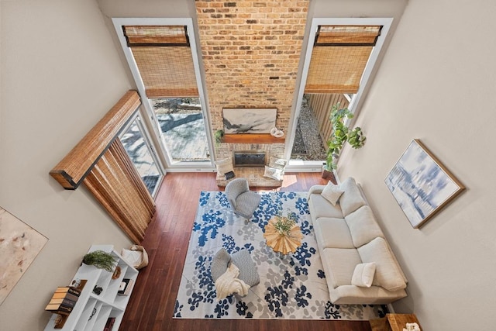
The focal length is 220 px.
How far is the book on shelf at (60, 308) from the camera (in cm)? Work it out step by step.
Edge pixels: (45, 307), (72, 309)
True span ≈ 28.1 cm
Apparent span = sqrt((72 - 45)^2 + (309 - 307)^2) = 27 px
Depth = focal length * true span / apparent span = 220 * 28.1 / 27 = 229.0 cm
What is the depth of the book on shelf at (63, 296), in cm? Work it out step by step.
Edge pixels: (52, 295), (78, 297)
True span ≈ 28.3 cm
Apparent span = sqrt((78 - 52)^2 + (297 - 295)^2) = 26 px
Depth = focal length * true span / apparent span = 220 * 28.3 / 26 = 239.5 cm
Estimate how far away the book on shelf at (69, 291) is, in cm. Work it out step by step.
Edge pixels: (56, 288), (80, 292)
True span ≈ 27.3 cm
Apparent span = sqrt((80 - 56)^2 + (292 - 288)^2) = 24 px
Depth = focal length * true span / apparent span = 220 * 27.3 / 24 = 250.2 cm
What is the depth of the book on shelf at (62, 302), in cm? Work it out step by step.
Edge pixels: (49, 301), (75, 303)
True span ≈ 28.2 cm
Apparent span = sqrt((75 - 49)^2 + (303 - 301)^2) = 26 px
Depth = focal length * true span / apparent span = 220 * 28.2 / 26 = 238.6 cm
